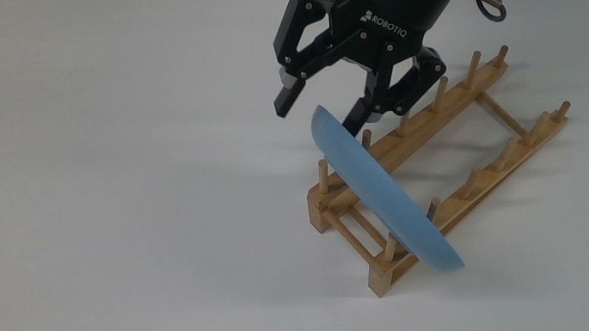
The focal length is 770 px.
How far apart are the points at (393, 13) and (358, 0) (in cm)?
3.4
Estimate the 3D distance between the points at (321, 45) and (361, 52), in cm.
3.2
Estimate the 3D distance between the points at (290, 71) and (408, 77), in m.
0.10
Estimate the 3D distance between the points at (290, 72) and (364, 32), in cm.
6.8
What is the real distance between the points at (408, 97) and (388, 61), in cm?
4.4
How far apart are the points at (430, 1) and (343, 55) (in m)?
0.08
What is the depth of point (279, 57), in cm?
58.7
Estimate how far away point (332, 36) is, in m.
0.59
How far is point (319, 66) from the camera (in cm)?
60.0
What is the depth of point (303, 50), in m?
0.61
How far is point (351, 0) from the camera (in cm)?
57.7
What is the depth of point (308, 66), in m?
0.60
